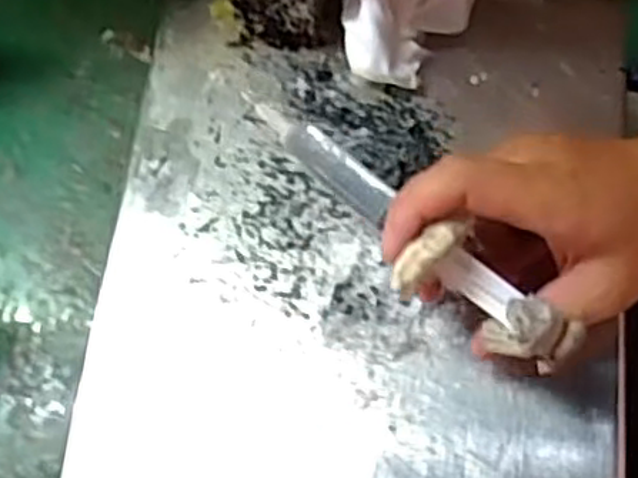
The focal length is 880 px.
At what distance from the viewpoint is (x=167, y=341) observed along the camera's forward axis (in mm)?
398

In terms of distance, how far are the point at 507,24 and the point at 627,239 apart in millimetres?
154

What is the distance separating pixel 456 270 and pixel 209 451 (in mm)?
135

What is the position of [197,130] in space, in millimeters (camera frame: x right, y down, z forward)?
(-58, -52, 436)

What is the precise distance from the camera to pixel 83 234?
452 millimetres

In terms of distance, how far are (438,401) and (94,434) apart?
15.1cm

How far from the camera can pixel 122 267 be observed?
1.353 ft

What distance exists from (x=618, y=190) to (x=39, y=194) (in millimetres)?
291

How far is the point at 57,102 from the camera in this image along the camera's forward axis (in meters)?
0.48

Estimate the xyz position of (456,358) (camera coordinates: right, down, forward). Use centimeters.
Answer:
(5.9, 5.2, 37.4)

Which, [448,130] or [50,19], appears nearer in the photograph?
[448,130]

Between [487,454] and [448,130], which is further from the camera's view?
[448,130]

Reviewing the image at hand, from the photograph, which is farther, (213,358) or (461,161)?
(213,358)

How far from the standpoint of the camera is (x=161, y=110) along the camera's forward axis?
1.449 ft

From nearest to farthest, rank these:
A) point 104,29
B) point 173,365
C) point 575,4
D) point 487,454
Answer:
point 487,454 → point 173,365 → point 575,4 → point 104,29

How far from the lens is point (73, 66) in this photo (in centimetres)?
48.9

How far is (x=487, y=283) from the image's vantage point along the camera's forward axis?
0.33m

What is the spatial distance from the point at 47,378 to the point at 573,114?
0.28m

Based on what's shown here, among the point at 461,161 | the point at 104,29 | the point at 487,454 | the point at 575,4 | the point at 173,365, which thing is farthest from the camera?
the point at 104,29

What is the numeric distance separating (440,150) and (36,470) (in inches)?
9.41

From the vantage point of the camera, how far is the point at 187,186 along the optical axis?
0.42 metres

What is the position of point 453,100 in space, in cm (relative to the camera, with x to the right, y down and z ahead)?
(6.5, -6.7, 42.5)

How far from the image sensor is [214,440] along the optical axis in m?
0.38
